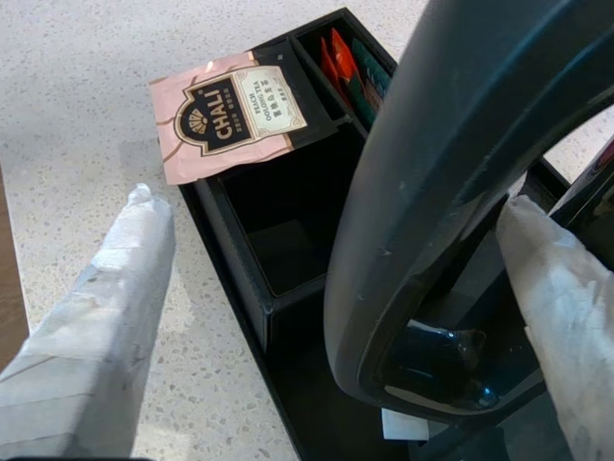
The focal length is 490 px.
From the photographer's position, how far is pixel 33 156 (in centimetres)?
34.0

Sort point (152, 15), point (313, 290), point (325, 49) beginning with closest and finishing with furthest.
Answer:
1. point (313, 290)
2. point (325, 49)
3. point (152, 15)

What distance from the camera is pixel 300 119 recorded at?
26.1cm

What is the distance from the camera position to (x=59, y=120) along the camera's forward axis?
14.27 inches

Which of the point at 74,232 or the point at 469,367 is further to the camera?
the point at 74,232

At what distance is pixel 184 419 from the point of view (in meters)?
0.24

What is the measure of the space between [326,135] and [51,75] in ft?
0.88

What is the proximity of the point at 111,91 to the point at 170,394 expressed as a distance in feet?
0.82

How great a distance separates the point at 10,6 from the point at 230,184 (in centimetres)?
35.4

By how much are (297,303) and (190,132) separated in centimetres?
11.3

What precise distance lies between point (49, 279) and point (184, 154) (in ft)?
0.38

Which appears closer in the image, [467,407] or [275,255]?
[467,407]

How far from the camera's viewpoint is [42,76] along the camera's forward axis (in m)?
0.39

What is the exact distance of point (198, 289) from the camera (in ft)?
0.93

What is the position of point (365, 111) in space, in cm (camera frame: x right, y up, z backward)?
(3.3, 6.5, -27.3)

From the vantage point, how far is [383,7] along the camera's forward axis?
48.1cm

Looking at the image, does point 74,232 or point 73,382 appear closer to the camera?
point 73,382

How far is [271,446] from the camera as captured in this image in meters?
0.23

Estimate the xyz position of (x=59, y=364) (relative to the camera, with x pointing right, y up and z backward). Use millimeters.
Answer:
(-40, -22, -77)

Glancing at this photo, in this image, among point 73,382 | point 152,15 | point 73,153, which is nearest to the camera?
point 73,382

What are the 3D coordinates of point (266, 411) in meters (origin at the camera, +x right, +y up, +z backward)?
(-0.020, -0.093, -0.245)

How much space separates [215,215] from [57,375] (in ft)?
0.60

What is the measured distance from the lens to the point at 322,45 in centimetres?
29.8
